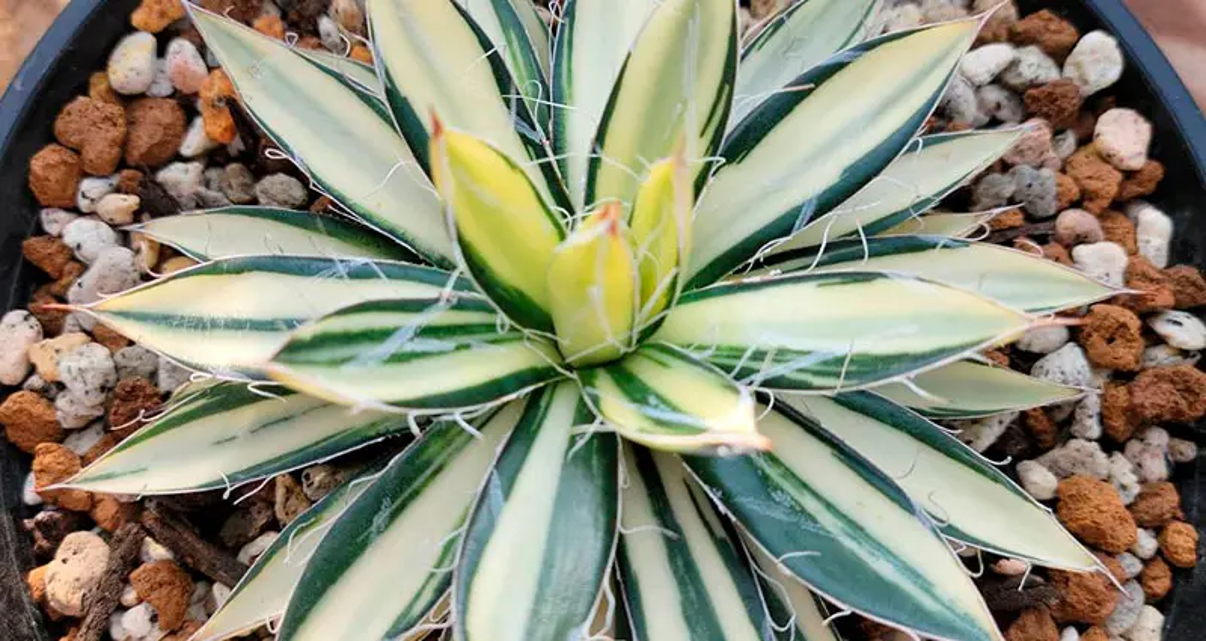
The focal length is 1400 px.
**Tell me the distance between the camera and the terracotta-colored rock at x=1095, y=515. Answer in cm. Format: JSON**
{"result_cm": 17.9}

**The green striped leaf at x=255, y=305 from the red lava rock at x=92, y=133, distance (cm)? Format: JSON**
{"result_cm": 6.7}

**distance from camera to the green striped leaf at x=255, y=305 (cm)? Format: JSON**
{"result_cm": 14.6}

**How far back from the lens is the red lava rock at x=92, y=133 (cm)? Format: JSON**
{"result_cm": 19.7}

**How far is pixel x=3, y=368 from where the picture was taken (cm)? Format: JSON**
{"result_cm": 18.9}

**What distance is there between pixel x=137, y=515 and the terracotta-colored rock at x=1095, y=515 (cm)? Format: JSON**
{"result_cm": 12.4}

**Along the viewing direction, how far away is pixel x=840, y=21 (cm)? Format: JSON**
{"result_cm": 16.7}

